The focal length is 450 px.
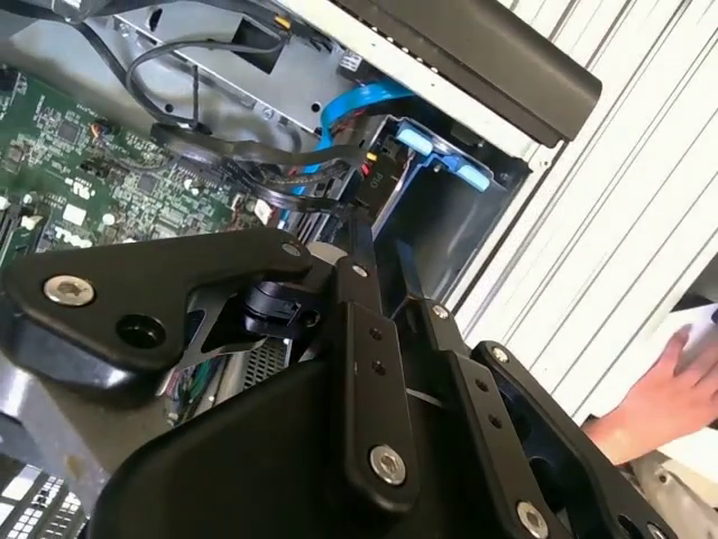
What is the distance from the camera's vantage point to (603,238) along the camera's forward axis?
0.385 m

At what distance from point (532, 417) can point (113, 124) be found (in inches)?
13.07

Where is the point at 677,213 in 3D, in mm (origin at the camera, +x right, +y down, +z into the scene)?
(279, -47, 383)

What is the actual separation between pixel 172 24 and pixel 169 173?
0.122m

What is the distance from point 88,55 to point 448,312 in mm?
326

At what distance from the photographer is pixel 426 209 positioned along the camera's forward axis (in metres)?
0.301

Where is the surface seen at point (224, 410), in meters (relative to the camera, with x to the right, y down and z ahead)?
(-0.021, 0.023, 0.070)

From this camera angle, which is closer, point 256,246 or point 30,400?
point 30,400

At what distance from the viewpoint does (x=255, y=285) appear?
0.104m

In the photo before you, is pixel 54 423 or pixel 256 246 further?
pixel 256 246

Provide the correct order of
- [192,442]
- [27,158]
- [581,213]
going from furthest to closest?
1. [581,213]
2. [27,158]
3. [192,442]

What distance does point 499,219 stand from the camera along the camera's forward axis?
8.08 inches

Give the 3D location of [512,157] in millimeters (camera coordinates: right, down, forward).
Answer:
(70, -49, 200)

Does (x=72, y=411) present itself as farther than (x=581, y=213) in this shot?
No

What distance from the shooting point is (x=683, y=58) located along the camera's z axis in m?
0.337

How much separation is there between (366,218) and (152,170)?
22.7 centimetres

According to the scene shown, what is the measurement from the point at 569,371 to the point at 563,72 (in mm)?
329

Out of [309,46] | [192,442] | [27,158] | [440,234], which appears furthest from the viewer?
[27,158]

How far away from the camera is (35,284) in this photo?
0.067 meters

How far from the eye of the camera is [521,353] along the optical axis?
0.417 meters

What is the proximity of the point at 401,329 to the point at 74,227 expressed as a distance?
0.307m

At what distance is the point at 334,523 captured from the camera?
0.062 metres

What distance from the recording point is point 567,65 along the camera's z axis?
187 millimetres
